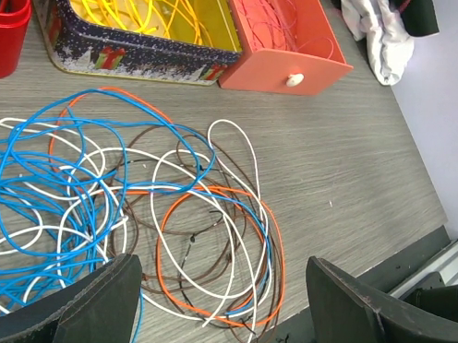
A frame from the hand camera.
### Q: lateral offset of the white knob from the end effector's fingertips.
3.2 inches right

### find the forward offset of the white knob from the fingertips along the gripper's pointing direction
12.5 inches

